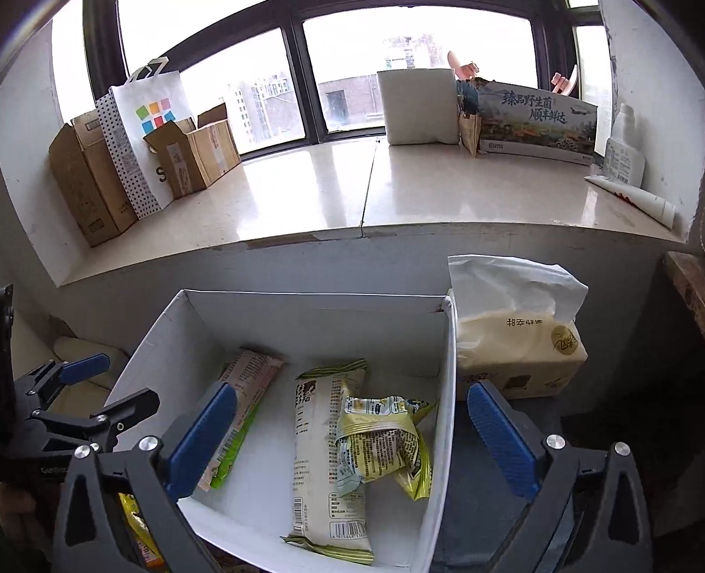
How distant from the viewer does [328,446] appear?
201 millimetres

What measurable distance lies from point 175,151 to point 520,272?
745 millimetres

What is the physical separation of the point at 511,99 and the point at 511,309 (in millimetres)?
447

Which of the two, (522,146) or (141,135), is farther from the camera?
(141,135)

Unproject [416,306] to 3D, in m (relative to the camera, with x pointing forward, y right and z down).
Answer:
(0.213, 0.050, 0.015)

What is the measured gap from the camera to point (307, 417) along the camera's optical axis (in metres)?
0.229

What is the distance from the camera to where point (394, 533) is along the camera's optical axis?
6.22 inches

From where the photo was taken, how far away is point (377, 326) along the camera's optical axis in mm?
235

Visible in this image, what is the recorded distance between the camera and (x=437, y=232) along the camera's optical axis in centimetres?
27.6

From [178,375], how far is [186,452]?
0.257 metres

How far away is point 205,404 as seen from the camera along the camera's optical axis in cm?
8.4

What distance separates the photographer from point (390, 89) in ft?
1.535

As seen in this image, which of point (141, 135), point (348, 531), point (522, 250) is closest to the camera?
point (348, 531)

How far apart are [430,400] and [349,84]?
0.791 metres

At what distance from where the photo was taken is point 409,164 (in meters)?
0.436

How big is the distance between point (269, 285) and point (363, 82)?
0.652 m

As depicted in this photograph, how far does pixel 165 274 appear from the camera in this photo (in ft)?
1.197

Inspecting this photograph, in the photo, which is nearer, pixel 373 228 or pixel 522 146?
pixel 373 228

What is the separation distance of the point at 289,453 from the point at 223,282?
246 millimetres

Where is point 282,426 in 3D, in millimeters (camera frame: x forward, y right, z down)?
(256, -73, 145)

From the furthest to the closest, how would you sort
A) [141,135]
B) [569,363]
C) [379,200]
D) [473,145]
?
[141,135]
[473,145]
[379,200]
[569,363]

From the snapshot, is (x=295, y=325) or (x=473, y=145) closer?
(x=295, y=325)

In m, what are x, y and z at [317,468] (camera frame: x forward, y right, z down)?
(0.187, -0.029, 0.146)
